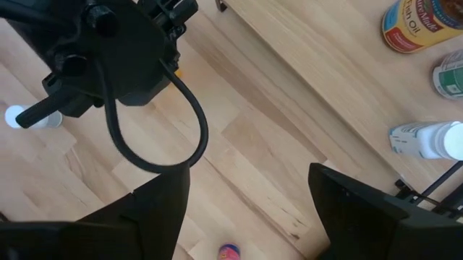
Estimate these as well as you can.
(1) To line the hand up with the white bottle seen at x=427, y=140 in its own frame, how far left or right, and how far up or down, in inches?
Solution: right by 8.2 / down by 1.8
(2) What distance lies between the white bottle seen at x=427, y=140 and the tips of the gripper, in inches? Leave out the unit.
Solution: 10.2
